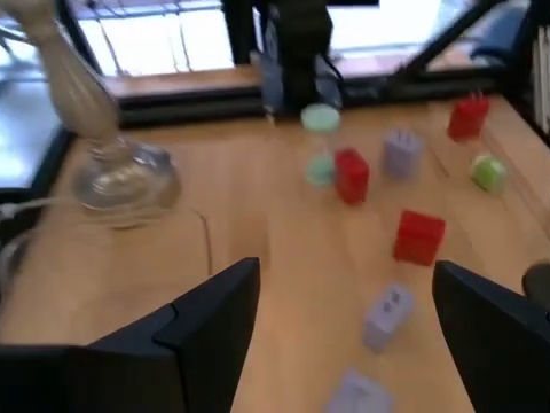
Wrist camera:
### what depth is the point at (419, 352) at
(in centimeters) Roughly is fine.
about 34 centimeters

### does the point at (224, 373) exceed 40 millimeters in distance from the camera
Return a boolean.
true

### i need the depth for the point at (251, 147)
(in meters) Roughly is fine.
about 0.56 meters

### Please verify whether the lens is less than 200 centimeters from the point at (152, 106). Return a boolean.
true

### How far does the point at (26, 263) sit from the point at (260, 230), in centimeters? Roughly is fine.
about 27 centimeters

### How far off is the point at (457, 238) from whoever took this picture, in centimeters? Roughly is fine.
about 42 centimeters

